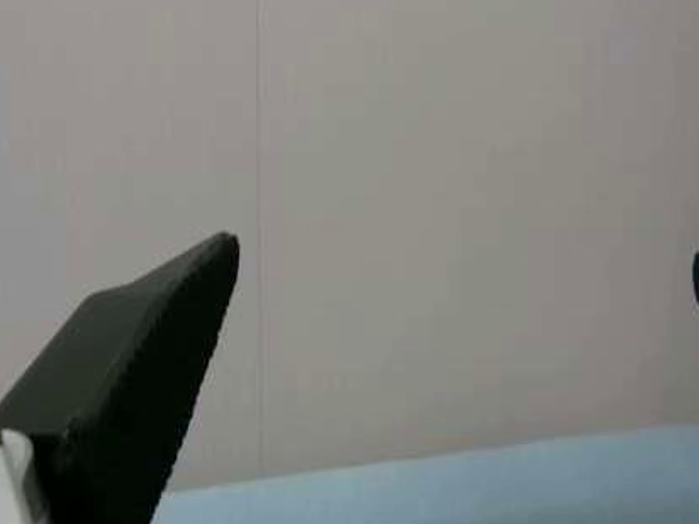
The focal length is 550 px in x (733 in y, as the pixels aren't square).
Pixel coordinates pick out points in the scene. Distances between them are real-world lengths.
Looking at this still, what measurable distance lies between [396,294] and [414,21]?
229 millimetres

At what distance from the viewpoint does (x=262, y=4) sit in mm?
572

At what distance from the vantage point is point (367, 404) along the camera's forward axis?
0.636m

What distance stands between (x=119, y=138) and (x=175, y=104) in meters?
0.058

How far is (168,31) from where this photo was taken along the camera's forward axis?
0.559m

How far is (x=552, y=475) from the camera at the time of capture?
582 millimetres

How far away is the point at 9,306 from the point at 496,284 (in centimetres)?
50.4

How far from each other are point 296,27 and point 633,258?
48.4 centimetres

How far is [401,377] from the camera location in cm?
64.0

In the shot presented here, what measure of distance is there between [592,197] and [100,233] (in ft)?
1.819

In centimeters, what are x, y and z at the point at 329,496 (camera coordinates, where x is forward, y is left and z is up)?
(55.9, 1.8, -17.7)

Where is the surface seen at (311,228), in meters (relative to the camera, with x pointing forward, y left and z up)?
(0.604, 0.039, 0.027)

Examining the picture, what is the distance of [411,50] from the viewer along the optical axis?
603 mm

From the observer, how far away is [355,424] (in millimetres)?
636

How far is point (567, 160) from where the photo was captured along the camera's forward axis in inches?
25.53

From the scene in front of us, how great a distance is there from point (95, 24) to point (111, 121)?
6.8cm

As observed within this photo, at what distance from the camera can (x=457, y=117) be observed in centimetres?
62.0

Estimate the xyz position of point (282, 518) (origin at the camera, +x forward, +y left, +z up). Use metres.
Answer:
(0.540, 0.063, -0.185)
